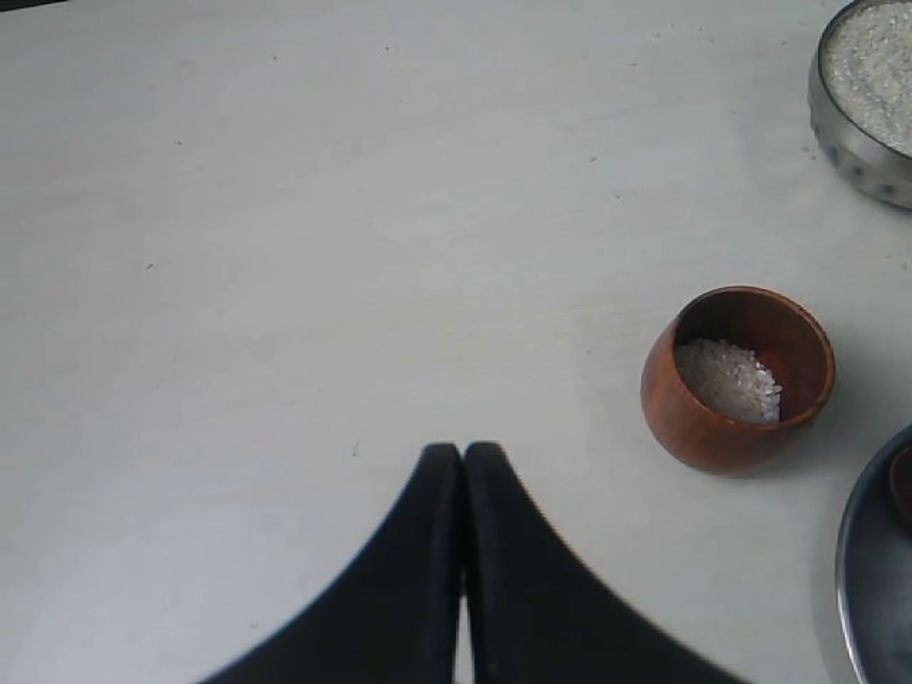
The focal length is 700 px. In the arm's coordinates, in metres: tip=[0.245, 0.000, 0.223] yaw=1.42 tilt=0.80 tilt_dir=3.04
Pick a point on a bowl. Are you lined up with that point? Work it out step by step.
Bowl: at (758, 319)
Spot straight below the gripper: (483, 590)
Error right in the image ≈ 0.131 m
Error up in the image ≈ 0.114 m
Image right, in the arm's axes = (cos(yaw), sin(yaw)) = (cos(1.42), sin(1.42)) = (0.150, 0.989)
Image up, in the arm's axes = (-sin(yaw), cos(yaw)) = (-0.989, 0.150)
Move = error right · image right + error up · image up = 0.131 · (0.150, 0.989) + 0.114 · (-0.989, 0.150) = (-0.093, 0.147) m
Goal = tip + move = (0.245, 0.000) + (-0.093, 0.147) = (0.152, 0.147) m
Length of the move = √((-0.093)² + 0.147²) = 0.174 m
Lined up (within 0.02 m)? 0.174 ≥ 0.02, so no
